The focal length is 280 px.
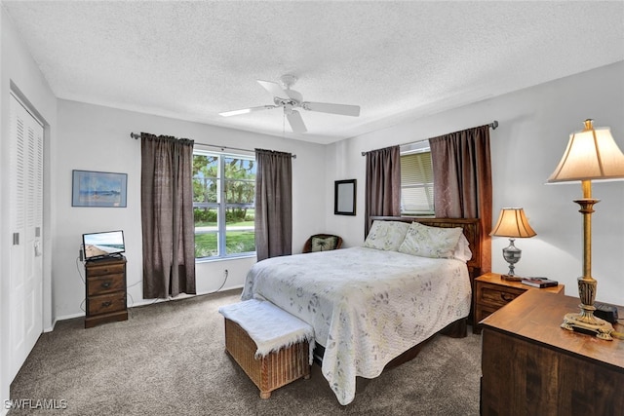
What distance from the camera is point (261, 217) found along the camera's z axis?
455cm

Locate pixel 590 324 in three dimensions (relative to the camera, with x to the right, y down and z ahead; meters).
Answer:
(1.16, 0.49, 1.15)

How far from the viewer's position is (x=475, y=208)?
3180 mm

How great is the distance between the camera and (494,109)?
3.10 meters

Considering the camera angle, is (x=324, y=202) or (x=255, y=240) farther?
(x=324, y=202)

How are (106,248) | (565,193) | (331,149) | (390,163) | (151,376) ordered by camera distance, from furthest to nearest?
(331,149), (390,163), (106,248), (565,193), (151,376)

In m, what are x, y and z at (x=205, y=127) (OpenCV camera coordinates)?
(-1.59, -1.21, 4.13)

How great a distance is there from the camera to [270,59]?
91.4 inches

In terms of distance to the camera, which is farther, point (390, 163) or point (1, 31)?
point (390, 163)

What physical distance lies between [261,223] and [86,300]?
2365 mm

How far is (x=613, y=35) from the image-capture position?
79.2 inches

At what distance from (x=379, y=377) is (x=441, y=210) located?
2164 millimetres

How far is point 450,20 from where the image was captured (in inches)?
72.7

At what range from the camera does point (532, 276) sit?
2.82 meters

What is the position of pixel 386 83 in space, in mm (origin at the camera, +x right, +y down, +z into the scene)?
(751, -1257, 2783)

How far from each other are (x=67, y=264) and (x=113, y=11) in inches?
114

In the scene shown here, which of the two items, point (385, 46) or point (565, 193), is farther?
point (565, 193)

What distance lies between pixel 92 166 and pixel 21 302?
67.5 inches

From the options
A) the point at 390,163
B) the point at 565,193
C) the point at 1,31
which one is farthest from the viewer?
the point at 390,163

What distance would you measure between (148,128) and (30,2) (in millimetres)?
2050

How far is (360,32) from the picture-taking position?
6.45 ft

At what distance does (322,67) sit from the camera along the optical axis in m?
2.45

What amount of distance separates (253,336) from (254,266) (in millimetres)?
1075
